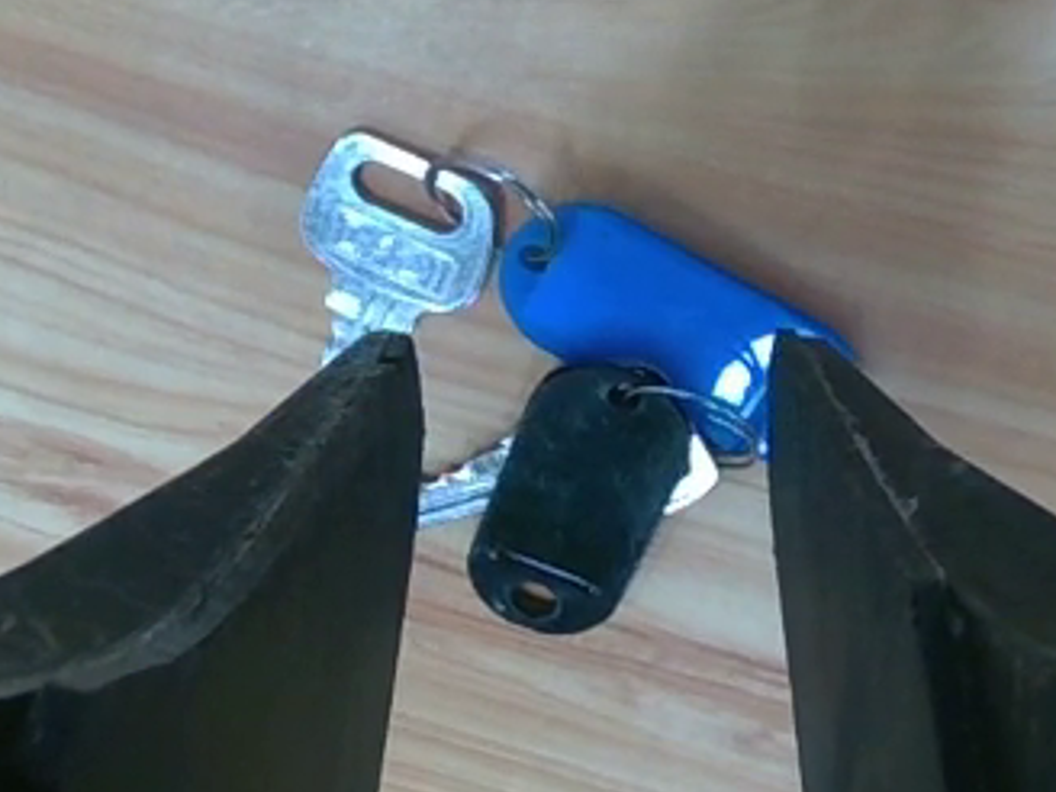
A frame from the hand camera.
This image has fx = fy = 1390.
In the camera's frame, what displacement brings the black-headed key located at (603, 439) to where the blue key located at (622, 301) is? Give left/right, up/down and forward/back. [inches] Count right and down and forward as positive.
0.1, -0.7, -0.1
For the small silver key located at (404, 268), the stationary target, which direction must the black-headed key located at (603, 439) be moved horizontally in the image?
left
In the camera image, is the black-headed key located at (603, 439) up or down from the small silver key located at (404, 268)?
down
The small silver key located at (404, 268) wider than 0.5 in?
Yep.
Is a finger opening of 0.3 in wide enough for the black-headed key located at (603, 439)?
Nope.
